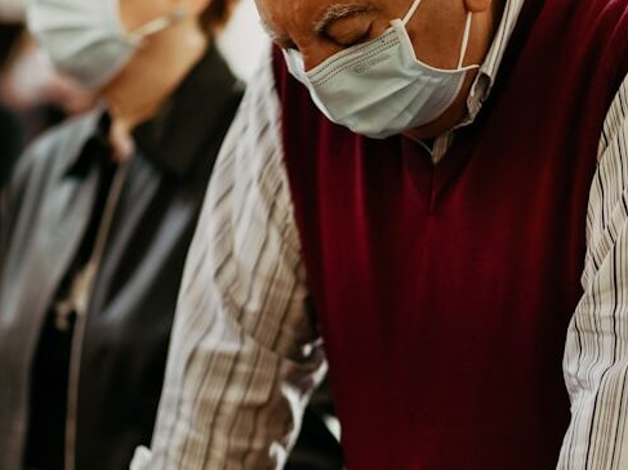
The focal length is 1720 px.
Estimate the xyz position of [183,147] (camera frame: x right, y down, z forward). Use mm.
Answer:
(-155, -104, 2049)

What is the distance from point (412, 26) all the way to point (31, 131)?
4.21m

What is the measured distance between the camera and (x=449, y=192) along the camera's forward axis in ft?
5.04

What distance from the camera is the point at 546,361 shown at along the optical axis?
1477 millimetres

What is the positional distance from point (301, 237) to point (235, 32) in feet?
19.2

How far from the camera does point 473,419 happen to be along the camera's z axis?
59.3 inches

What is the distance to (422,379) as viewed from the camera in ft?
5.06

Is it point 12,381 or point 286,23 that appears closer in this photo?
point 286,23

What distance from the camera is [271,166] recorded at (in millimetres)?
1718

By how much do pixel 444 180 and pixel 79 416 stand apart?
2.19 feet

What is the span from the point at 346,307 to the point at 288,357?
14 cm

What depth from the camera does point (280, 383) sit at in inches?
68.6

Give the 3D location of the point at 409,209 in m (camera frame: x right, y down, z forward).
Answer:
(0.09, -0.02, 1.57)

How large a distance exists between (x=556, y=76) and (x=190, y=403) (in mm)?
512

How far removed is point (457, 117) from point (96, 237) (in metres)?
0.71

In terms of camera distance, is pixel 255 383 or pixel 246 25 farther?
pixel 246 25

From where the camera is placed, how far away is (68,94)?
5707 millimetres

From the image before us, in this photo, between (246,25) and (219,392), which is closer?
(219,392)

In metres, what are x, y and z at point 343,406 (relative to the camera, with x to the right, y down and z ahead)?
(0.03, 0.17, 1.65)

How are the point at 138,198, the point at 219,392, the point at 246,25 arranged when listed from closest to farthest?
the point at 219,392, the point at 138,198, the point at 246,25

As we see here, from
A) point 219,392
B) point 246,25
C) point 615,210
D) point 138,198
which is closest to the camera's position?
point 615,210

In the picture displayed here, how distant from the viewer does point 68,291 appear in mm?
2106

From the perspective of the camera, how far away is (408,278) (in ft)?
5.12
